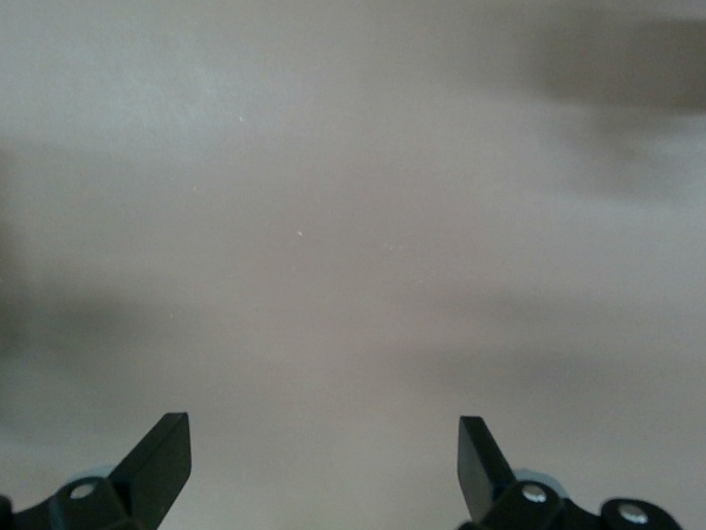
The camera is separated from pixel (383, 135) by 51.6 centimetres.
Between pixel (680, 27) and pixel (393, 213), the distance is 37.1 centimetres.
Of the pair pixel (474, 43) and pixel (73, 446), the one farther out is pixel (73, 446).
The distance between the lens and pixel (393, 213) is 53.3 centimetres.
Pixel (680, 27) sits 48.8 centimetres from the camera.
Pixel (238, 161) appears at a camera distance of 52.4 centimetres.
Pixel (539, 477) is at a depth of 58.6 centimetres.
In the real scene, pixel (539, 477) and pixel (73, 446) are separated by 60.7 centimetres, point to point.
